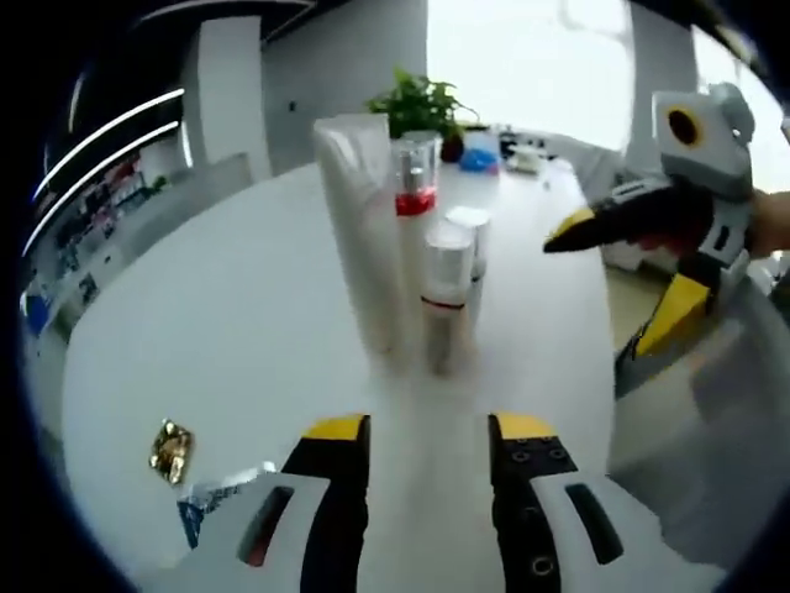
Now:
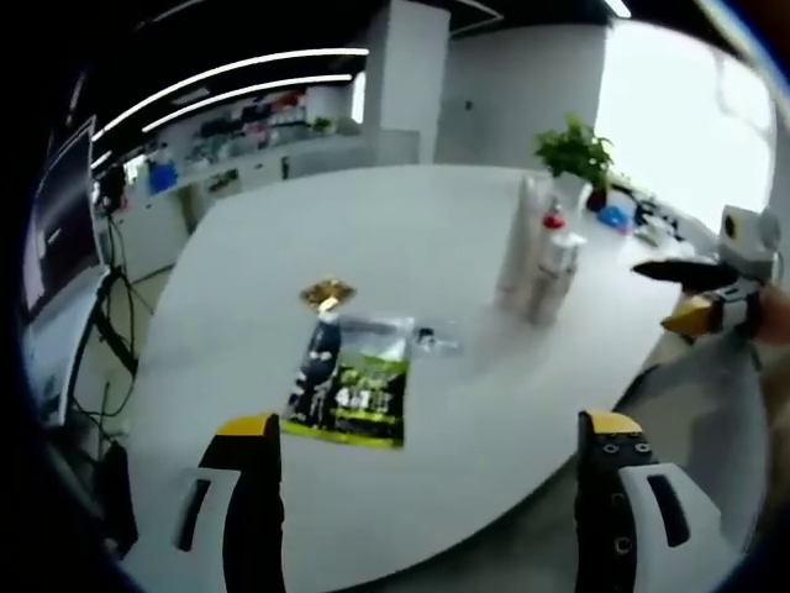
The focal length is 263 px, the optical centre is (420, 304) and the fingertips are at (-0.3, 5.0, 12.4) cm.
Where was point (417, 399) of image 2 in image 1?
out of view
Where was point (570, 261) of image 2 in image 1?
[474, 260]
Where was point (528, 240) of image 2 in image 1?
[382, 260]
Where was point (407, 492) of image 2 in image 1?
out of view
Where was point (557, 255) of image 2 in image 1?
[449, 266]
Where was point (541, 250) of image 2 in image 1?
[413, 267]
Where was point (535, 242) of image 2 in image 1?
[396, 258]
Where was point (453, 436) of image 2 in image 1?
out of view
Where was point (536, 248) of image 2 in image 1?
[403, 268]
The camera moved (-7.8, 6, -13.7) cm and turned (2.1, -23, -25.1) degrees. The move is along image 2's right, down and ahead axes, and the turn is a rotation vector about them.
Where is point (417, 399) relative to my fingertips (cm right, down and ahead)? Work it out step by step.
Same point in image 1: out of view, so can't triangulate
Estimated depth ≈ 24.0 cm
Right of the camera ≈ -0.3 cm
Down from the camera ≈ 9.1 cm
From the fingertips = (right, down, depth) − fingertips = (-0.3, 9.1, 24.0) − (-0.3, 5.0, 12.4) = (0.0, 4.1, 11.6) cm
Is that point where the fingertips would close? no
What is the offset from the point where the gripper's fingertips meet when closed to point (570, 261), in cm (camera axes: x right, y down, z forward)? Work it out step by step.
Same point in image 1: (474, 260)
Lens distortion: too large to triangulate
Estimated depth ≈ 27.9 cm
Right of the camera ≈ 18.2 cm
Down from the camera ≈ -5.2 cm
From the fingertips = (right, down, depth) − fingertips = (18.2, -5.2, 27.9) − (-0.3, 5.0, 12.4) = (18.5, -10.2, 15.5) cm
Is that point where the fingertips would close? no
